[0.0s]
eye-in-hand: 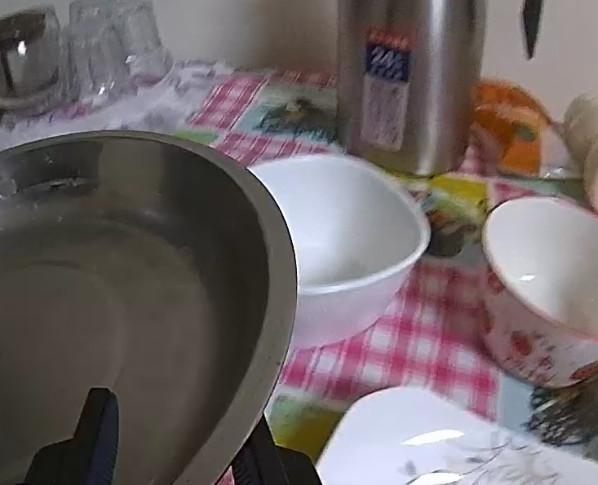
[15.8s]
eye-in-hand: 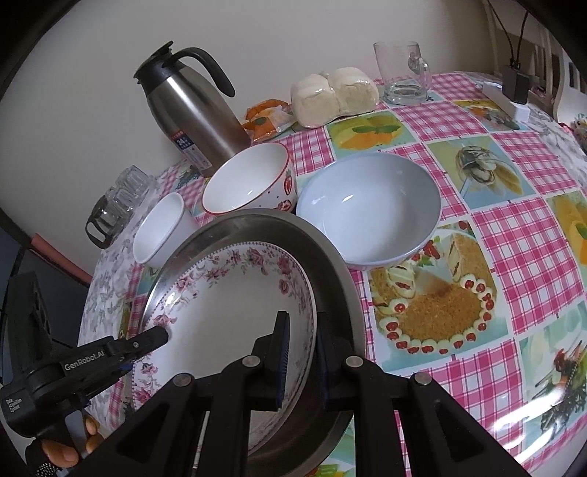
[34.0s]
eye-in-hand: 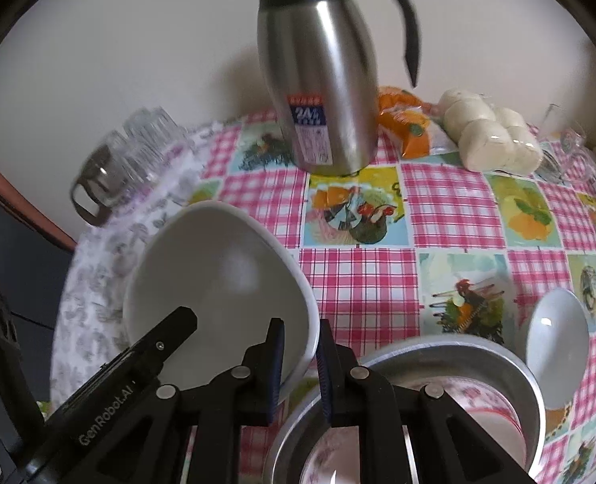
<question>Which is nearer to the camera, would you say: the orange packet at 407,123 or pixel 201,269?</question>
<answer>Pixel 201,269</answer>
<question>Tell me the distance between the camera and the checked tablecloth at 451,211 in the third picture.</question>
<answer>9.5 inches</answer>
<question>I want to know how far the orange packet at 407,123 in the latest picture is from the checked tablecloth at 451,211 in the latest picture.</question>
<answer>4.9 inches</answer>
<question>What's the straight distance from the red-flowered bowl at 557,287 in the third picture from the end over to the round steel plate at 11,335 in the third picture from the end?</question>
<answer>12.6 inches</answer>
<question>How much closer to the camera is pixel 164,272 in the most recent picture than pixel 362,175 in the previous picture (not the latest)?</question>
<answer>2.2 inches</answer>
